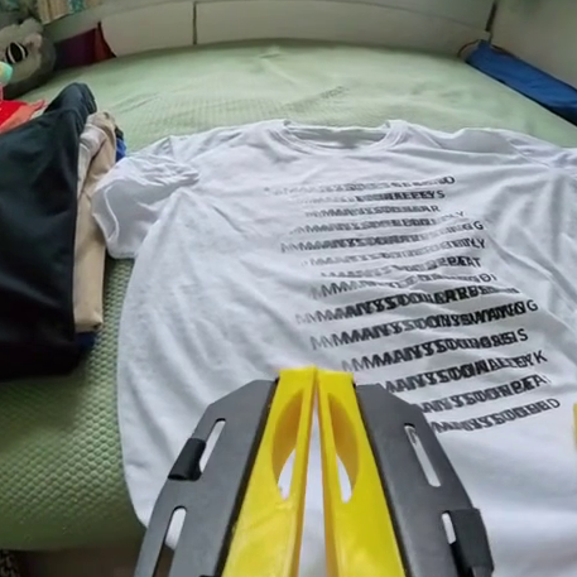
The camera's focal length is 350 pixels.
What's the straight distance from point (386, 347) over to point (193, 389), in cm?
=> Looks like 17.9 cm.
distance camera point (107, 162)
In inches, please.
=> Looks like 17.2 in.
